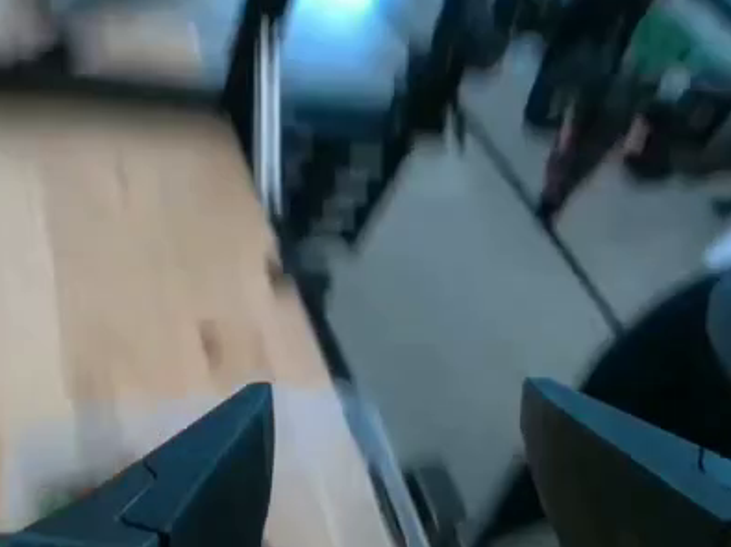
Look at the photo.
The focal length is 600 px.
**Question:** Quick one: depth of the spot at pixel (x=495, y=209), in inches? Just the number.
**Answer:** 92.0

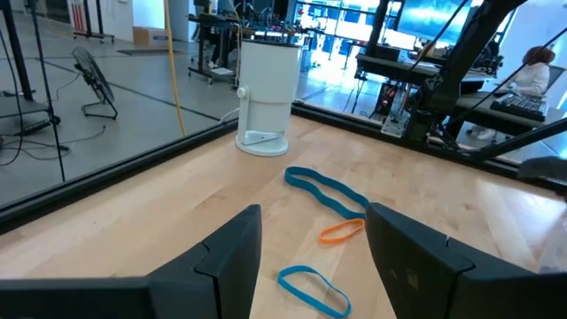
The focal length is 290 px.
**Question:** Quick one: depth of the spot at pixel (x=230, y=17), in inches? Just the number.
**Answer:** 150.3

